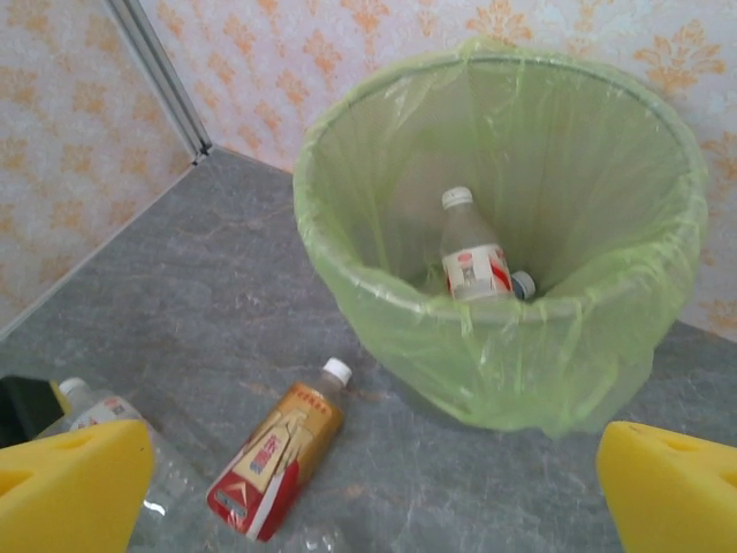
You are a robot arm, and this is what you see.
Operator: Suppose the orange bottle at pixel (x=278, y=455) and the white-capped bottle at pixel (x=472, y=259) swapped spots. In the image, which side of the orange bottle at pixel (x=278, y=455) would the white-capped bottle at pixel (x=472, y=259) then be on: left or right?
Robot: left
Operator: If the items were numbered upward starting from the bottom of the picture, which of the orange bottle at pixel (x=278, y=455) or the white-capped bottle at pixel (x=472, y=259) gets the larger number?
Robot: the white-capped bottle
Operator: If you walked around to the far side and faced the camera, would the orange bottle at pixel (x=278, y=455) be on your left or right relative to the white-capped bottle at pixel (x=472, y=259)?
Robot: right
